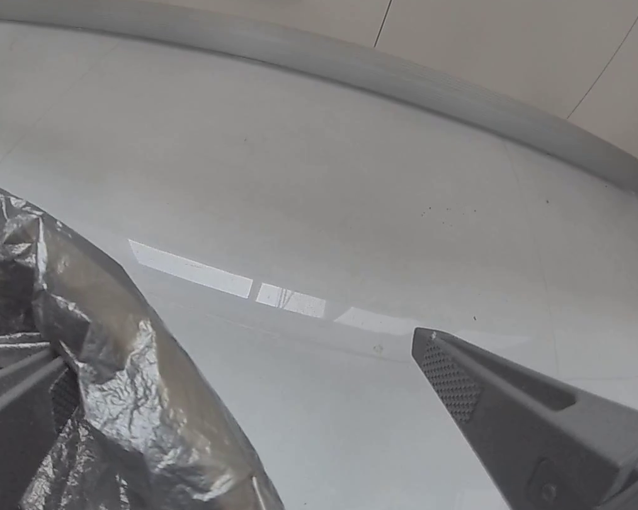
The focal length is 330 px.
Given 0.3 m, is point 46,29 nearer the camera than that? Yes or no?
no

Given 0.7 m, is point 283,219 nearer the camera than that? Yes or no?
yes

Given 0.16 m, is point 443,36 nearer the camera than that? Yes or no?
no

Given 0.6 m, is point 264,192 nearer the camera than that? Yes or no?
yes

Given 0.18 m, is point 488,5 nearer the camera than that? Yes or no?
no

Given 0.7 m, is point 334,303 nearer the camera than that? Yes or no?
yes

